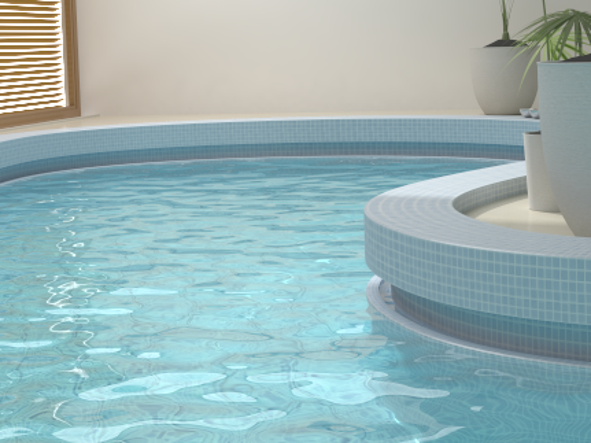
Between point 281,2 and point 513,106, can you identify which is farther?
point 281,2

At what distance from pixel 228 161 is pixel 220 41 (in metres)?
3.04

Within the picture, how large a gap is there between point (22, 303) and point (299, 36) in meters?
8.58

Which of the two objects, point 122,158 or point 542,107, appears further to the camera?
point 122,158

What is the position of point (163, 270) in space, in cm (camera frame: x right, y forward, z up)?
(-60, 549, -22)

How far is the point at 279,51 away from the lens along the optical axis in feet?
43.0

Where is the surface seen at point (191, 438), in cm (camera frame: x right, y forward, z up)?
(-27, 316, -55)

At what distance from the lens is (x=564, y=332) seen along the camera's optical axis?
12.7 feet

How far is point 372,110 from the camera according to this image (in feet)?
42.5

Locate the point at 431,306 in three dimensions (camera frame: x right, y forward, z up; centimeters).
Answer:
(47, 432, -29)

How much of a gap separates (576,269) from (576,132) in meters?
0.63

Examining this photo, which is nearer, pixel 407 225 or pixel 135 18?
pixel 407 225

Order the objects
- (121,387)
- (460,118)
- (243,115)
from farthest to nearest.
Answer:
(243,115) → (460,118) → (121,387)

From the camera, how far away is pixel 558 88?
13.7 feet

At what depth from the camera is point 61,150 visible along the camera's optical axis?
10.0 metres

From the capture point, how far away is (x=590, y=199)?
13.7ft

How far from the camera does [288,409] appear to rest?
339 cm

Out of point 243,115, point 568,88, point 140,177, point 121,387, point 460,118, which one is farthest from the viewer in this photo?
point 243,115

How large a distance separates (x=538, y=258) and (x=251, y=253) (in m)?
2.33

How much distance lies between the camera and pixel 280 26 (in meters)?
13.1

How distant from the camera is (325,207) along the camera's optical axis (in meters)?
7.44

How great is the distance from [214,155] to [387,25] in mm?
2978

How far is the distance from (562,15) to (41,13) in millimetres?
9354
